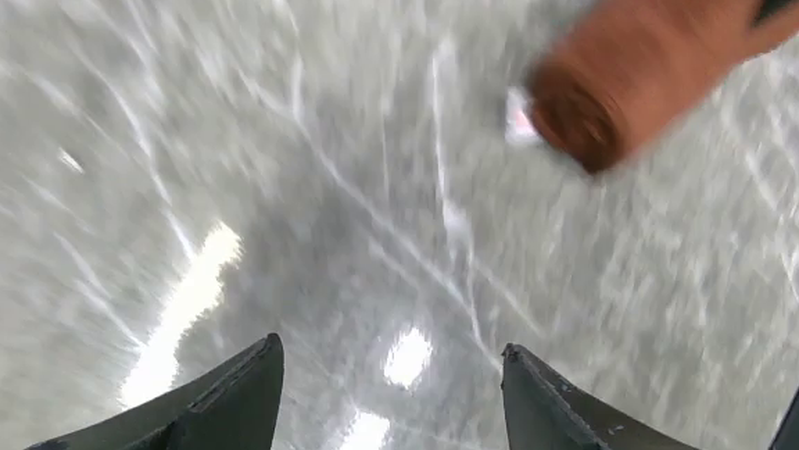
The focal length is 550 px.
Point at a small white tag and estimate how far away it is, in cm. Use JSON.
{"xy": [519, 129], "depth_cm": 29.2}
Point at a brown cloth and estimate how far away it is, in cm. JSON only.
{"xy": [658, 43], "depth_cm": 22.9}
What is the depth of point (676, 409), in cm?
33.1
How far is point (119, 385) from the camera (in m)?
0.253
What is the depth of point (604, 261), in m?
0.311
